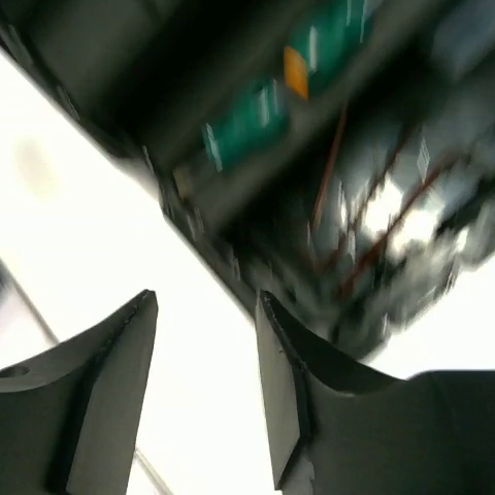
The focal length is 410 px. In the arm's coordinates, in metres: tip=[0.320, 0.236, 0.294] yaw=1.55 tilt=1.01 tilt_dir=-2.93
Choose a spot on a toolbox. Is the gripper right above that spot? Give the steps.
Toolbox: pixel (344, 152)
Going straight down, the gripper lands at: (308, 293)
Gap right in the image ≈ 0.038 m
Gap up in the image ≈ 0.138 m
Image right, in the arm's axes = (cos(yaw), sin(yaw)) = (cos(1.55), sin(1.55)) = (0.021, 1.000)
Image up, in the arm's axes = (-sin(yaw), cos(yaw)) = (-1.000, 0.021)
Move = gap right · image right + gap up · image up = 0.038 · (0.021, 1.000) + 0.138 · (-1.000, 0.021) = (-0.137, 0.041) m
New position = tip + move = (0.320, 0.236) + (-0.137, 0.041) = (0.183, 0.277) m
Length of the move = √((-0.137)² + 0.041²) = 0.143 m
Lined up (within 0.02 m)? 0.143 ≥ 0.02, so no
